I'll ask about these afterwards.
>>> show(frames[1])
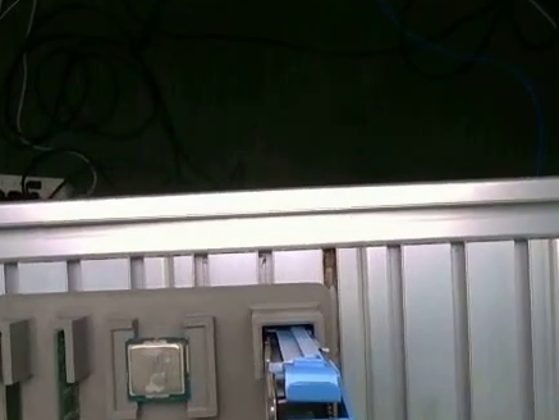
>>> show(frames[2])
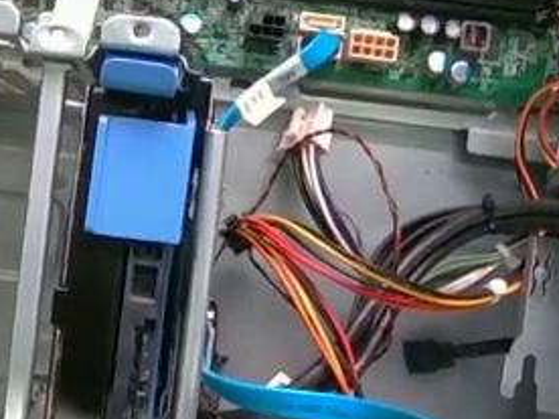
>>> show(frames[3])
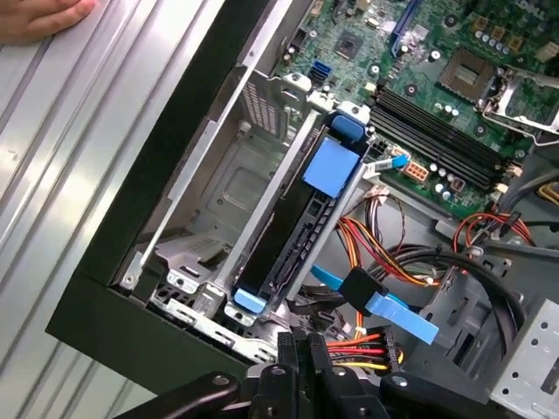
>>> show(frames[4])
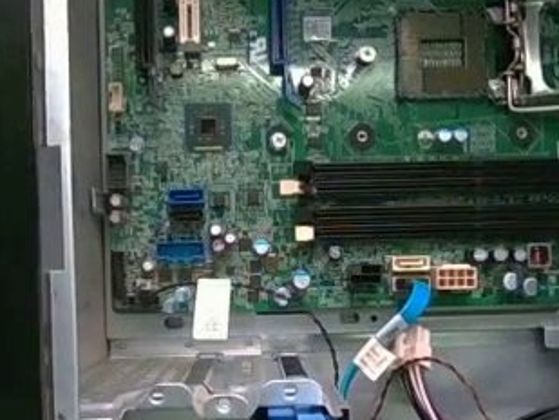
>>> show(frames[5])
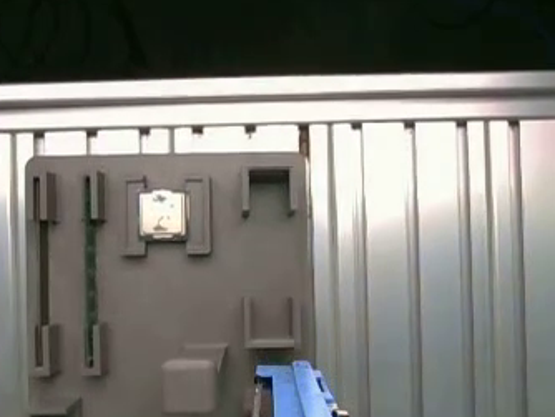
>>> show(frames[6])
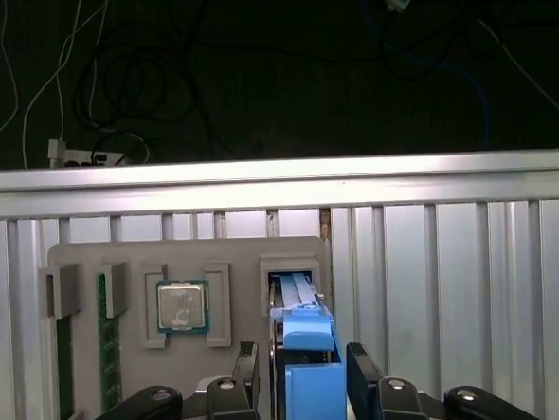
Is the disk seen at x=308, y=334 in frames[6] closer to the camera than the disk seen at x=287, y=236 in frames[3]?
yes
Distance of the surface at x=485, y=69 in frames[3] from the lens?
32.0 cm
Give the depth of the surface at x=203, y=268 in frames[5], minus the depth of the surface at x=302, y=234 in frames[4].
16.0 cm
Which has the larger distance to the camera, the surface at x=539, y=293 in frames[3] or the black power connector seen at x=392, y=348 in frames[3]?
the surface at x=539, y=293 in frames[3]
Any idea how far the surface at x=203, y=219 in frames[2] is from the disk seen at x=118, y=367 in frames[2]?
3.9 cm
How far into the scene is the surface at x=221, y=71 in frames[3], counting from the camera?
16.7 cm
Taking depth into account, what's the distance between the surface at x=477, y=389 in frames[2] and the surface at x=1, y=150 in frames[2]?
22.1 cm
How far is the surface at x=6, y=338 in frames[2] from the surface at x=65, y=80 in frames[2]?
18.0 cm
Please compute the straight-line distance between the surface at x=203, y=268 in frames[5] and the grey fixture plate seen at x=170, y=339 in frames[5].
5.7 cm
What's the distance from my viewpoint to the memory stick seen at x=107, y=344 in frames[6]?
25.5 cm
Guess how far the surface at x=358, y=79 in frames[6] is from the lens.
109.6 cm
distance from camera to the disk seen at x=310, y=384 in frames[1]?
14.7 cm
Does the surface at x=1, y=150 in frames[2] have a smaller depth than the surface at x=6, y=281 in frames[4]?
no
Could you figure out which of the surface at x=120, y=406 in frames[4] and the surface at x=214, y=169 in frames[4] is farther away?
the surface at x=214, y=169 in frames[4]
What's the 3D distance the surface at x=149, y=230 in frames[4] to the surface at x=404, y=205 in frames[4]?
11.8 cm
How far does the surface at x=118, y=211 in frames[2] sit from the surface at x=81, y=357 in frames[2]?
3.5 cm
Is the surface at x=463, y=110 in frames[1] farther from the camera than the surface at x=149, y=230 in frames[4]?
yes
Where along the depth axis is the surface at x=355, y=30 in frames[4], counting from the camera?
34.3 cm
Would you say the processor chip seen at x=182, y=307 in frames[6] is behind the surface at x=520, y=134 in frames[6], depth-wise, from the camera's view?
no
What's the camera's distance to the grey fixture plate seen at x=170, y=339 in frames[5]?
47.2 cm
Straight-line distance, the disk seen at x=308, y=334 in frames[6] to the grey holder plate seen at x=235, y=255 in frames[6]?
15.2 cm
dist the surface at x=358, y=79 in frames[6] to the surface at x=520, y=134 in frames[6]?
50.8 cm
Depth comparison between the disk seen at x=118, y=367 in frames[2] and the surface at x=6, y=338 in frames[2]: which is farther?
the surface at x=6, y=338 in frames[2]
